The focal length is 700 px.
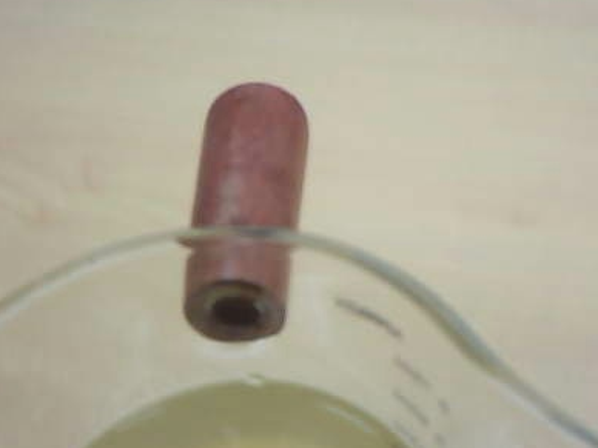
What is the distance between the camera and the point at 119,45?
1.183 feet

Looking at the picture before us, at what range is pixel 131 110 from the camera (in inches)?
12.18

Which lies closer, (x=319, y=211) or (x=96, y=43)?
(x=319, y=211)

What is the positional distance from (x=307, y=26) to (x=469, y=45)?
3.25 inches

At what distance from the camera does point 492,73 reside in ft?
0.985

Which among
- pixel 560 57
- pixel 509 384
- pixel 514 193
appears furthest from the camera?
pixel 560 57

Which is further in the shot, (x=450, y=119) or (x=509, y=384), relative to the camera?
(x=450, y=119)

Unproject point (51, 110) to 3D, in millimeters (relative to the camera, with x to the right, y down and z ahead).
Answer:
(-109, -50, 315)

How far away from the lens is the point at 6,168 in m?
0.284

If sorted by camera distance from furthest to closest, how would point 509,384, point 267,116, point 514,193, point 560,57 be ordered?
point 560,57 > point 514,193 > point 509,384 > point 267,116

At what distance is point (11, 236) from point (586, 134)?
0.212 metres

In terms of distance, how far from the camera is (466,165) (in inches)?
9.97

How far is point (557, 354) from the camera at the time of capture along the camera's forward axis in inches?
7.32

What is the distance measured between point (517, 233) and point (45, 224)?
0.536 ft

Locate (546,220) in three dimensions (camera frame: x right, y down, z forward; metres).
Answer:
(0.080, -0.001, 0.226)

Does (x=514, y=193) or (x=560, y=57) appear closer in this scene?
(x=514, y=193)

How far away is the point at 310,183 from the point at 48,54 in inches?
7.13

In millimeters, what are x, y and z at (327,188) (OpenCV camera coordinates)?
(10, -13, 252)

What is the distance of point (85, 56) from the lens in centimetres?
35.5

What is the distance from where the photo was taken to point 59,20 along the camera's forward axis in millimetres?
391

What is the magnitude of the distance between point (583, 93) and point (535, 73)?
0.079 ft

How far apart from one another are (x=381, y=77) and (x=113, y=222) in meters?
0.133

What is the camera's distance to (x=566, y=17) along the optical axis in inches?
13.09
